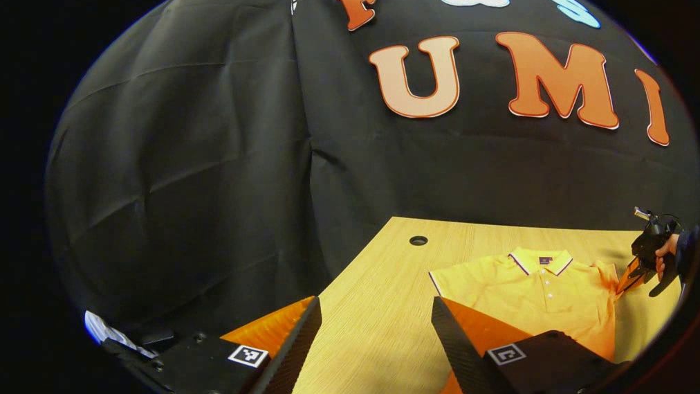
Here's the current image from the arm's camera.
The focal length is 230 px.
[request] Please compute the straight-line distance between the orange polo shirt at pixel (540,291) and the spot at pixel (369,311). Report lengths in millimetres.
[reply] 401
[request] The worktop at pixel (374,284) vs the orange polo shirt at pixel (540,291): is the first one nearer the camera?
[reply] nope
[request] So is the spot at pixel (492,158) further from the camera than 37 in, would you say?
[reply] nope
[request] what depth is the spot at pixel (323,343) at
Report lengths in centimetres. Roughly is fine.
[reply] 35
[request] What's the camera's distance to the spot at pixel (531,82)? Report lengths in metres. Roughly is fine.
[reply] 0.39
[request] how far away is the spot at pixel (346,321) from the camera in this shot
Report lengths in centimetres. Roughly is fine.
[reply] 40
